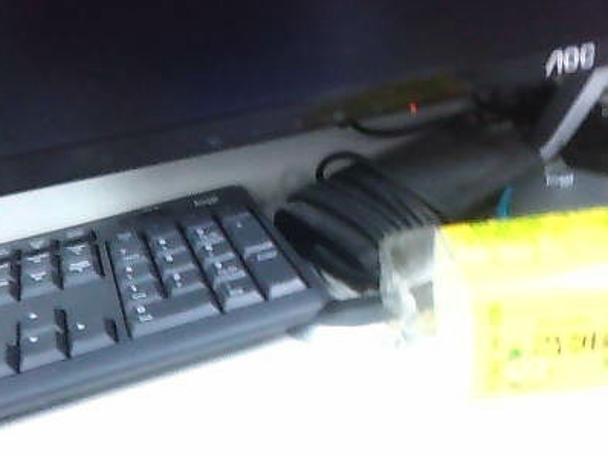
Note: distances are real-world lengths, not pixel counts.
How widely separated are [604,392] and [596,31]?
160mm

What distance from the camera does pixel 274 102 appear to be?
288 millimetres

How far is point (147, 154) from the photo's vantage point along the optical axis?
0.928 ft

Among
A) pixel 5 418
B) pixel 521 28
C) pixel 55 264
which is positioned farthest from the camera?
pixel 55 264

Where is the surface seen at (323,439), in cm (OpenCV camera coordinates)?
(0.7, 7.6, 24.7)

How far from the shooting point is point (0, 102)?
0.849 feet

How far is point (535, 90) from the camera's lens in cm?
41.7

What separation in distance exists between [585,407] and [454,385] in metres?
0.05

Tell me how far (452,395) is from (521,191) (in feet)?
0.36

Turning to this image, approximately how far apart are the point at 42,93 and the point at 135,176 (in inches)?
5.03

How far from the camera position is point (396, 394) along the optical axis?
264 millimetres

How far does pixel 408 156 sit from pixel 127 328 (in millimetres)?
180

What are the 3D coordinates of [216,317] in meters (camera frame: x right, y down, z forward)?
(-0.036, 0.037, 0.278)

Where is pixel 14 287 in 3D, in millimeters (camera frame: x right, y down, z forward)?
(-134, 28, 316)

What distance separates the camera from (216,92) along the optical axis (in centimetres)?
27.9

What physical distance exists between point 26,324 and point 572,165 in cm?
31.5

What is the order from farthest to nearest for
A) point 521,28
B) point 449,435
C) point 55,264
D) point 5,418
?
point 55,264
point 521,28
point 5,418
point 449,435

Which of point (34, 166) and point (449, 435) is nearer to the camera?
point (449, 435)

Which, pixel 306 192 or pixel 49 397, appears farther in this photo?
pixel 306 192

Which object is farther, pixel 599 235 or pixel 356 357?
pixel 356 357

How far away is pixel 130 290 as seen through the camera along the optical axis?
0.30 meters

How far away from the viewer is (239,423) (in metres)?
0.26

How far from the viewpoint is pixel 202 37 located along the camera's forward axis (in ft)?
0.88
